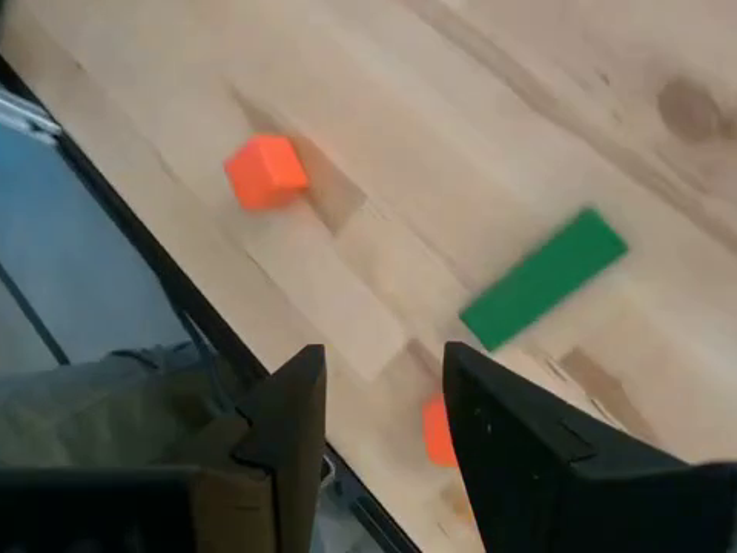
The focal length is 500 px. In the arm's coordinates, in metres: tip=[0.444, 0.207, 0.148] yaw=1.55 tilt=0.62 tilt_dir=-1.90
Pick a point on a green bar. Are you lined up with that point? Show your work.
Green bar: at (544, 277)
Going straight down, the gripper lands at: (541, 273)
Gap right in the image ≈ 0.001 m
Gap up in the image ≈ -0.002 m
Image right, in the arm's axes = (cos(yaw), sin(yaw)) = (cos(1.55), sin(1.55)) = (0.021, 1.000)
Image up, in the arm's axes = (-sin(yaw), cos(yaw)) = (-1.000, 0.021)
Move = gap right × image right + gap up × image up = 0.001 × (0.021, 1.000) + (-0.002) × (-1.000, 0.021) = (0.002, 0.001) m
New position = tip + move = (0.444, 0.207) + (0.002, 0.001) = (0.446, 0.208) m
Distance to move = √(0.002² + 0.001²) = 0.002 m
Lined up (within 0.02 m)? 0.002 < 0.02, so yes
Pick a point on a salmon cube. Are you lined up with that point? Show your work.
Salmon cube: at (264, 169)
Going straight down, the gripper lands at: (541, 273)
Gap right in the image ≈ -0.137 m
Gap up in the image ≈ 0.047 m
Image right, in the arm's axes = (cos(yaw), sin(yaw)) = (cos(1.55), sin(1.55)) = (0.021, 1.000)
Image up, in the arm's axes = (-sin(yaw), cos(yaw)) = (-1.000, 0.021)
Move = gap right × image right + gap up × image up = -0.137 × (0.021, 1.000) + 0.047 × (-1.000, 0.021) = (-0.050, -0.136) m
New position = tip + move = (0.444, 0.207) + (-0.050, -0.136) = (0.394, 0.071) m
Distance to move = √((-0.050)² + (-0.136)²) = 0.145 m
Lined up (within 0.02 m)? 0.145 ≥ 0.02, so no
